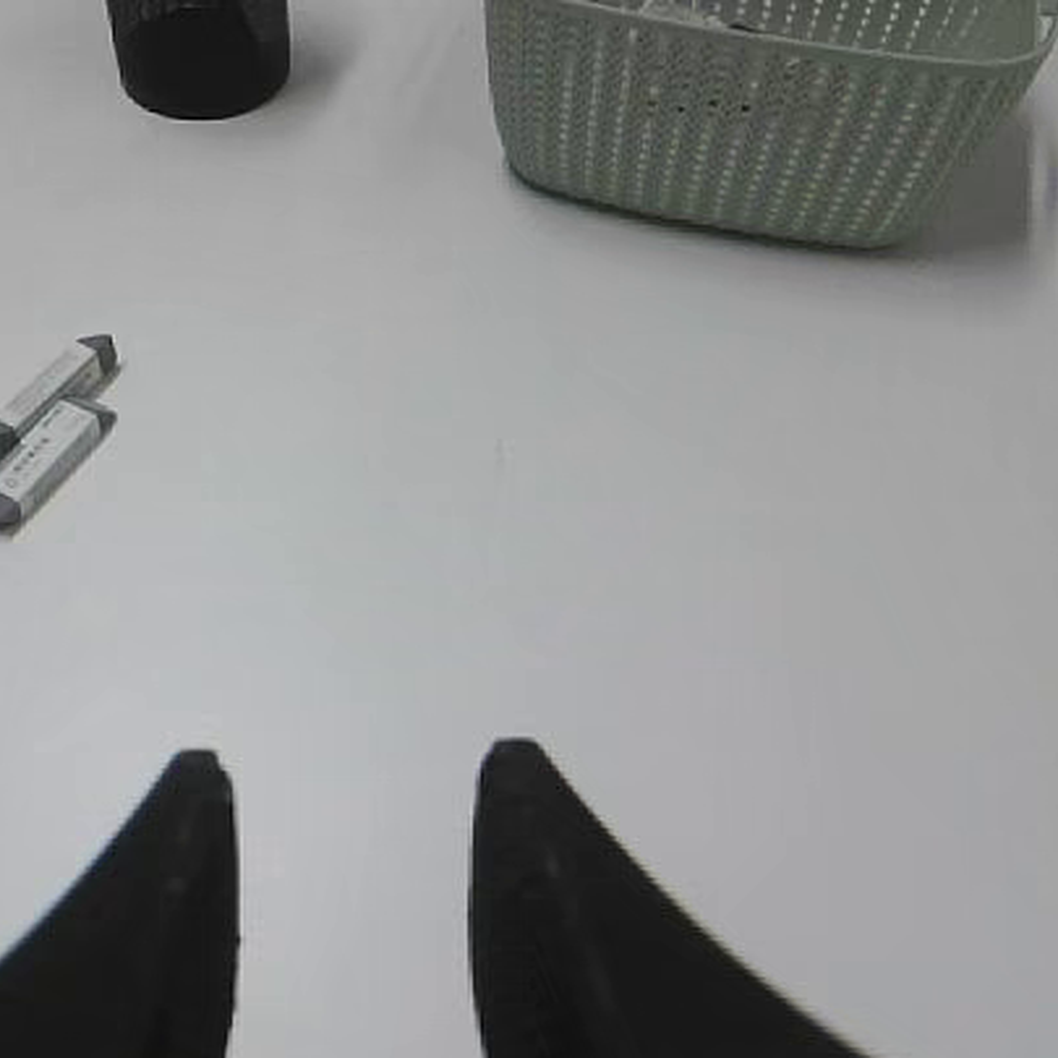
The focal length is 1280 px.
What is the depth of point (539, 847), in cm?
9.7
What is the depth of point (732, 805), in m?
0.35
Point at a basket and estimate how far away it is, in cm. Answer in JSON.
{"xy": [795, 118], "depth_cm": 43.4}
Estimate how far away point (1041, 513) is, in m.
0.41
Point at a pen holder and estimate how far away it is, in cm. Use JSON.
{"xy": [197, 58], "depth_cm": 51.7}
